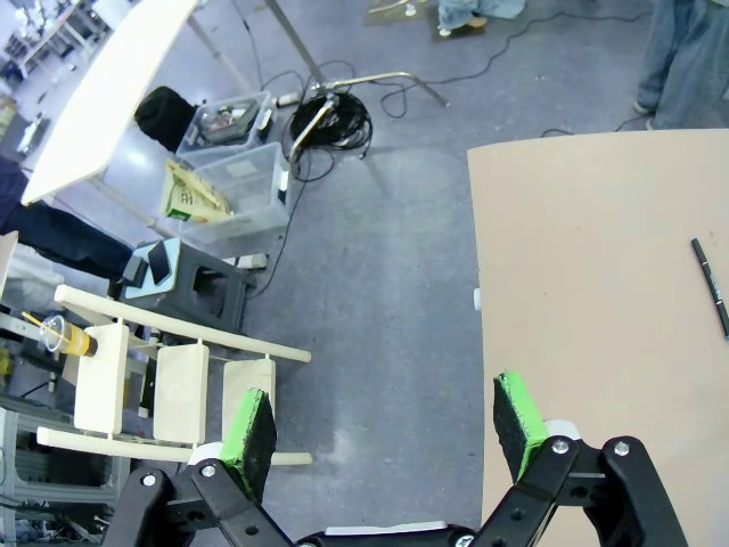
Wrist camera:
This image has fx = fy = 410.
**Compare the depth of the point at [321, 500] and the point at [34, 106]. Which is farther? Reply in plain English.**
The point at [34, 106].

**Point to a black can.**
I can't tell, because I don't see any black can.

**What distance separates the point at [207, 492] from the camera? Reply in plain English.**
Depth: 0.09 m.

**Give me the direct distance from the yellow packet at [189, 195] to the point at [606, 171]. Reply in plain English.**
~1.72 m

